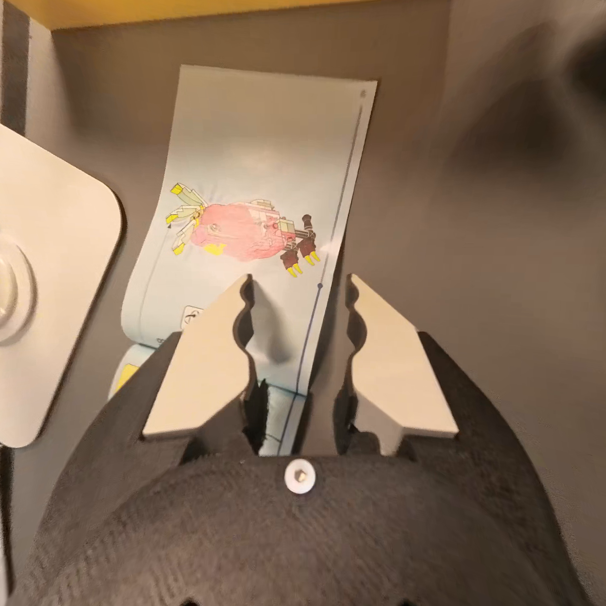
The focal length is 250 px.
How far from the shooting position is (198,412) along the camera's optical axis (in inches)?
2.59

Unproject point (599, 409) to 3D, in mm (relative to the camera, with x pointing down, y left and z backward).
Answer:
(56, -156, -134)

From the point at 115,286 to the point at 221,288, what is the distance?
0.09 meters

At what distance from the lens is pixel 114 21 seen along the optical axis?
0.544ft

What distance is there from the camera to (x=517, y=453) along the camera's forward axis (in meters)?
0.06

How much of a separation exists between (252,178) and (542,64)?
16.2 centimetres

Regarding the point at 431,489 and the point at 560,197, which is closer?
the point at 431,489

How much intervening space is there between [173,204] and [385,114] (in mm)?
141

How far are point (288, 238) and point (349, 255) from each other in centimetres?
3.9

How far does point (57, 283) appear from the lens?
187 millimetres

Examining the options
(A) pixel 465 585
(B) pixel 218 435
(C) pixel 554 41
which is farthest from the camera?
(C) pixel 554 41

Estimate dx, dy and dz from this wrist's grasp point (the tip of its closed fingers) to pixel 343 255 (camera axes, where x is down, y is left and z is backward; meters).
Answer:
(-0.013, -0.024, -0.001)

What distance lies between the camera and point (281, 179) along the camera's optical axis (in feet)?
0.51

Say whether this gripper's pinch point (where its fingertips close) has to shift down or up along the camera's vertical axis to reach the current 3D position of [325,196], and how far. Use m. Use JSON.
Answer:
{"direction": "up", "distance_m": 0.048}

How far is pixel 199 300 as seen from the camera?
0.520ft

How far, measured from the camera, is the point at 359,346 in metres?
0.10

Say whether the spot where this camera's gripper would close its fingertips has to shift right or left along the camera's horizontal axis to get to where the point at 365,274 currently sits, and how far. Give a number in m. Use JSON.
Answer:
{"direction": "right", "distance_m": 0.037}

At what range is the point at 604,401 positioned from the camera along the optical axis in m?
0.13

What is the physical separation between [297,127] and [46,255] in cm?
20.1

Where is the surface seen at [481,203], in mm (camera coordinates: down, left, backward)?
(-54, -97, -138)

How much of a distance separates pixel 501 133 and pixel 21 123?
12.58 inches

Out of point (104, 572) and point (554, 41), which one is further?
point (554, 41)

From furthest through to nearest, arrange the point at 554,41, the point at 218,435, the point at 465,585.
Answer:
the point at 554,41, the point at 218,435, the point at 465,585

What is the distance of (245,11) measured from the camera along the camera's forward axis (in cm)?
15.0

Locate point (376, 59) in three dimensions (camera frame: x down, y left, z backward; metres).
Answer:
(-0.136, -0.041, -0.143)

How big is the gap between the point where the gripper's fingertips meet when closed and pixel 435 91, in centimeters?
12.4

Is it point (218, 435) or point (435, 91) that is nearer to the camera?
point (218, 435)
